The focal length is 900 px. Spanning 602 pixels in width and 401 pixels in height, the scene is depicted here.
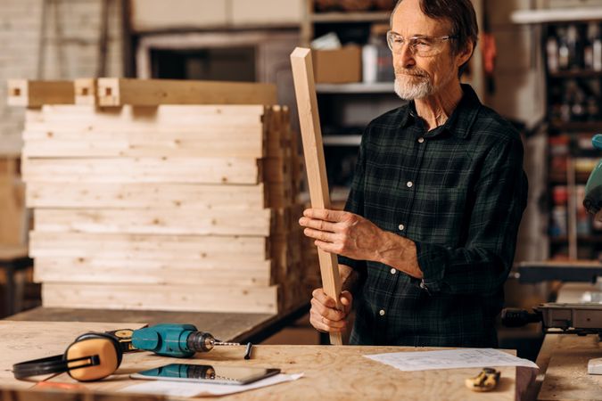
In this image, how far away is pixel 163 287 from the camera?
3.54 meters

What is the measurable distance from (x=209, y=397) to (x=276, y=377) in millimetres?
195

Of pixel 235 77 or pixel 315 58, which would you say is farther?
pixel 235 77

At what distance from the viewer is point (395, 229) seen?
8.52ft

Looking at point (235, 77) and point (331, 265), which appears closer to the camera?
point (331, 265)

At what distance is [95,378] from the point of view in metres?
1.98

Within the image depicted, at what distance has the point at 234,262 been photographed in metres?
3.47

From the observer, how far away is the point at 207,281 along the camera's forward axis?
350cm

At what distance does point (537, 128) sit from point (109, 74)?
3.68 meters

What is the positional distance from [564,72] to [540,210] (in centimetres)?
114

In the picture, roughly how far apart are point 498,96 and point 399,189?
17.1 ft

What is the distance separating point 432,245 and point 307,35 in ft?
17.1

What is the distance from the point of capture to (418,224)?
2.55m

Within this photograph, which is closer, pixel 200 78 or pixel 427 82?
pixel 427 82

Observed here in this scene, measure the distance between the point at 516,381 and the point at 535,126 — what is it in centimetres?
577

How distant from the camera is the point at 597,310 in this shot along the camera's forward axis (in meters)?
2.43

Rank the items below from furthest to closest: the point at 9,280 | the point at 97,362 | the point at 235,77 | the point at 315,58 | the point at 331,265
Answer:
the point at 235,77
the point at 9,280
the point at 315,58
the point at 331,265
the point at 97,362

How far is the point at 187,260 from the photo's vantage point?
3.51 metres

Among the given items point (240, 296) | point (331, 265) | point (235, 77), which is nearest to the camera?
point (331, 265)

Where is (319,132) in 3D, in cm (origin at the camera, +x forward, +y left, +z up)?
(220, -5, 17)

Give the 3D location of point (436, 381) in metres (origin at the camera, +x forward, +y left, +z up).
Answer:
(1.92, -0.29, -0.39)

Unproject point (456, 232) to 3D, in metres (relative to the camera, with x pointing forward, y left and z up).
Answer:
(2.48, -0.43, -0.09)

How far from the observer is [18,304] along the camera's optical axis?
700 centimetres
